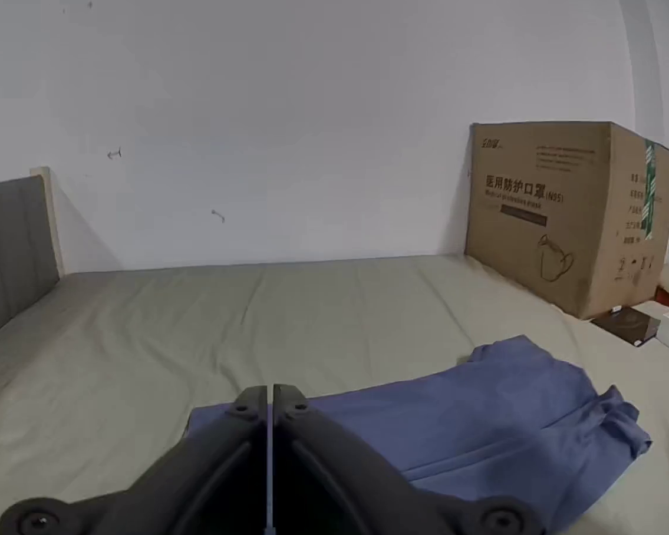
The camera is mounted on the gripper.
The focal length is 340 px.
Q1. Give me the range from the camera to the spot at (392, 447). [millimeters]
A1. 396 millimeters.

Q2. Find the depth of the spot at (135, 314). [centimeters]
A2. 68.5 centimeters.

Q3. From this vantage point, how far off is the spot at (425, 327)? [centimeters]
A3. 71.3 centimeters.

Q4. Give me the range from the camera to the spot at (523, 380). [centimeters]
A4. 52.5 centimeters.

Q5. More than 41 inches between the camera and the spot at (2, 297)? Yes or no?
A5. No.

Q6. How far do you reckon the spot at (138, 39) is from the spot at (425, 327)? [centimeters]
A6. 115.4 centimeters.

